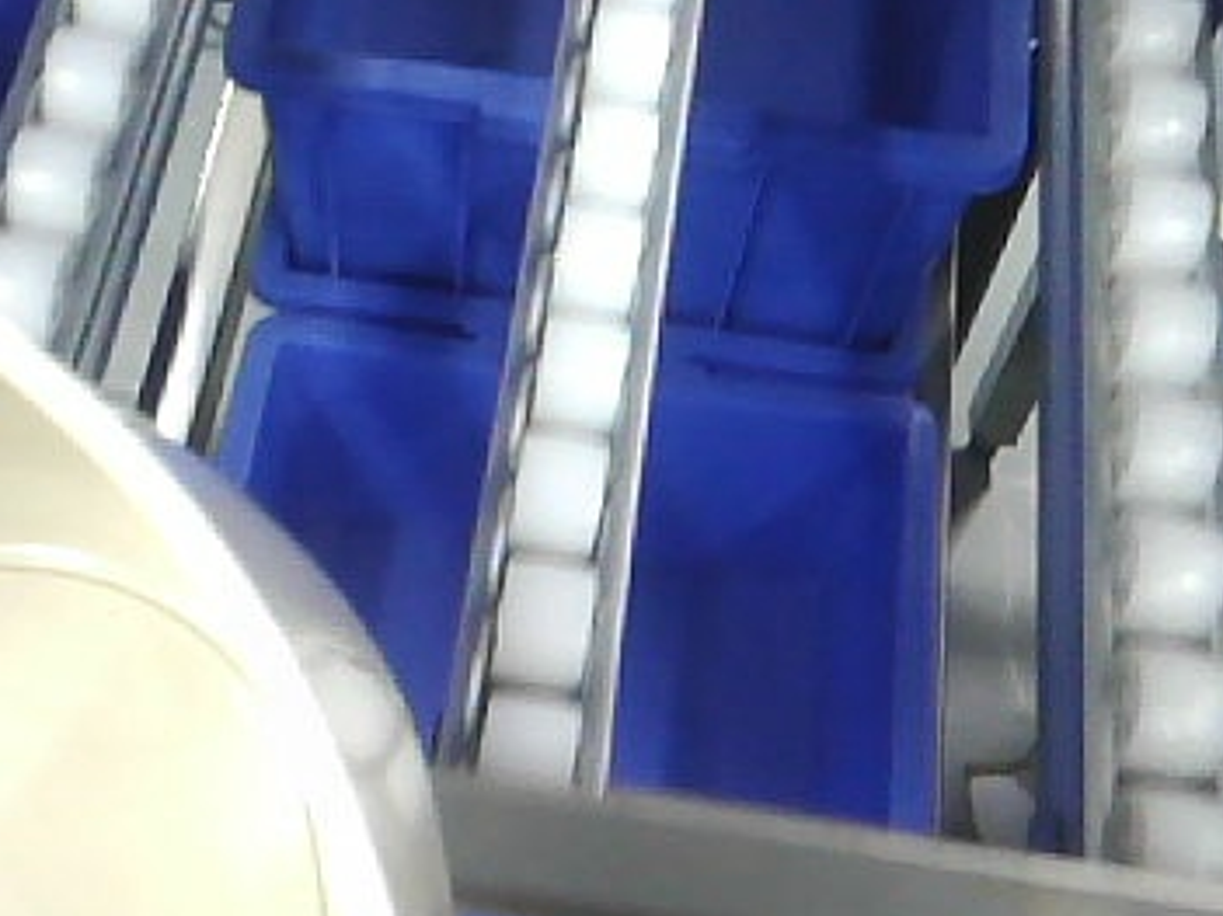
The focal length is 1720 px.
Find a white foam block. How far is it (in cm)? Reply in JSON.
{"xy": [548, 600], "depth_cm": 41.5}
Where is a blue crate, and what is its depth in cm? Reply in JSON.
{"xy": [865, 74], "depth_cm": 82.3}
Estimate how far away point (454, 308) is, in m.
0.913
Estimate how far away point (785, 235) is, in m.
0.842
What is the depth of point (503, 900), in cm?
43.5
